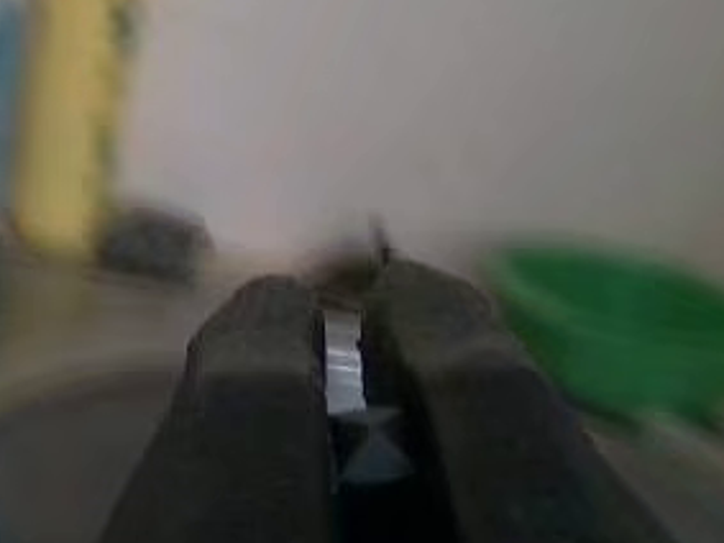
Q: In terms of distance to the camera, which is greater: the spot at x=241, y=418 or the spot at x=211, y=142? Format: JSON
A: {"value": "spot at x=211, y=142"}
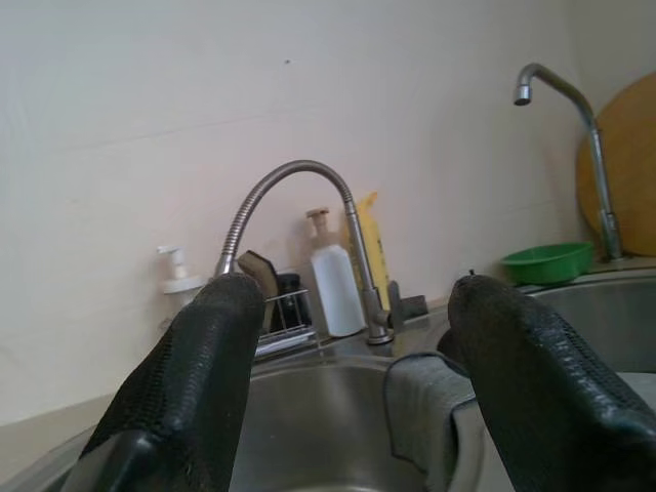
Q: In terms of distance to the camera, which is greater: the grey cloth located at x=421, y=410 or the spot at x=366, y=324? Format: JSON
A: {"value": "spot at x=366, y=324"}
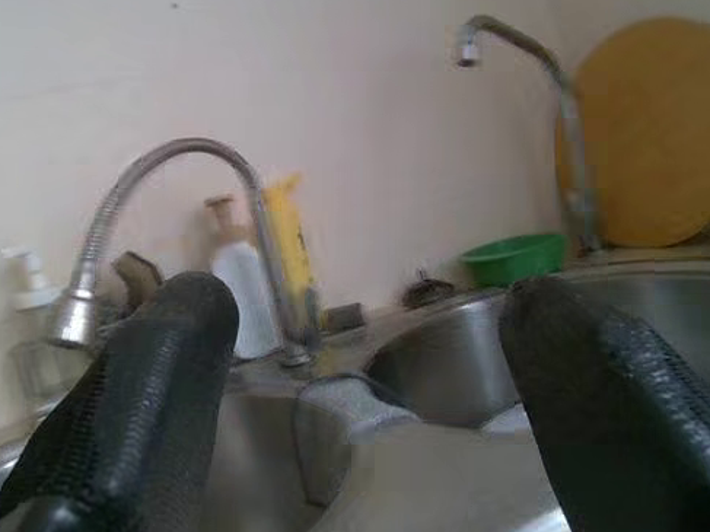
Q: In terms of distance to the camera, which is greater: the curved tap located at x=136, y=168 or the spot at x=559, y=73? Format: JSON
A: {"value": "spot at x=559, y=73"}
